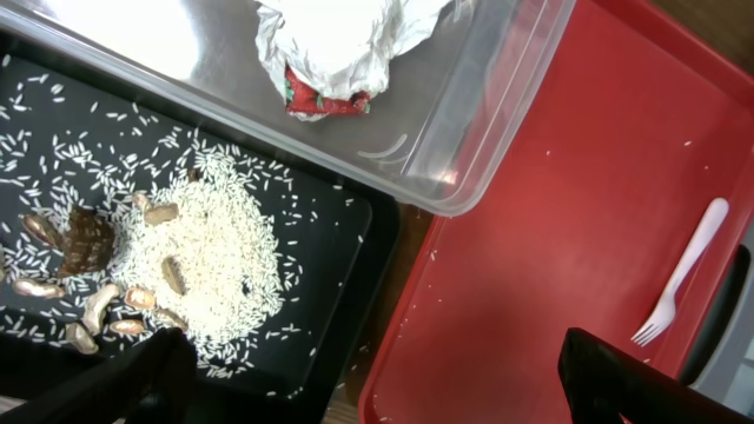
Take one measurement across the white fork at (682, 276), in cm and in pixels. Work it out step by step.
Real size ~ 15.9 cm
Opposite edges: (642, 346), (726, 201)
Size in pixels = sqrt((726 - 642)**2 + (346 - 201)**2) = 168 px
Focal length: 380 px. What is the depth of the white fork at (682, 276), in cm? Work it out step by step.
Depth = focal length * real size / size in pixels = 380 * 15.9 / 168 = 36.0 cm
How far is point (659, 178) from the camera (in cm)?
34.3
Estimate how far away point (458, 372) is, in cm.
32.1
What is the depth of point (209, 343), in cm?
26.9
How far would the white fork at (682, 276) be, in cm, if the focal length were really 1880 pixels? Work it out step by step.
Depth = focal length * real size / size in pixels = 1880 * 15.9 / 168 = 177.9 cm
